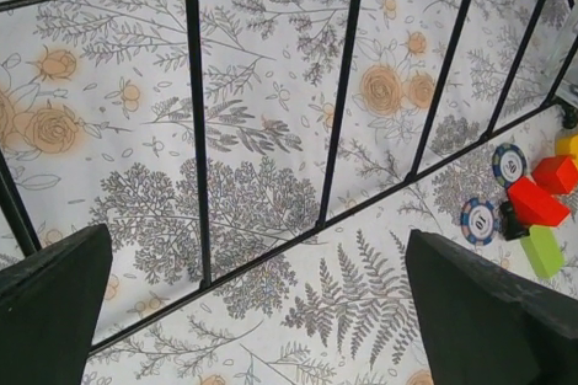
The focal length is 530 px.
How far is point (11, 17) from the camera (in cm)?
30.2
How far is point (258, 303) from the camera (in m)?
0.353
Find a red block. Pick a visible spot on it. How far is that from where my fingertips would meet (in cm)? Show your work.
Where the fingertips would meet: pixel (259, 243), depth ≈ 14.9 cm
Red block: pixel (541, 210), depth ≈ 44.2 cm
Ahead = object depth - fingertip depth = 44.2 - 14.9 = 29.3 cm
Right of the fingertips ≈ 23.3 cm
Down from the fingertips ≈ 1.0 cm
Total distance = √(ahead² + right² + down²) = √(29.3² + 23.3² + 1.0²) = 37.4 cm
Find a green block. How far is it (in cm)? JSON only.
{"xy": [541, 247], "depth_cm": 45.5}
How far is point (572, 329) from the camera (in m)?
0.078
